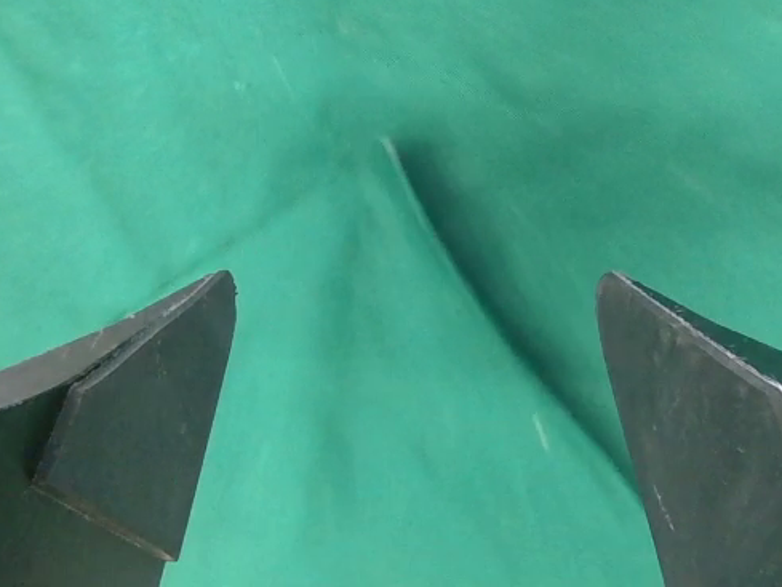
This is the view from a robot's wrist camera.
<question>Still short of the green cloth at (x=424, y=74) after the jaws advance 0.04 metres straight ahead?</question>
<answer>Yes</answer>
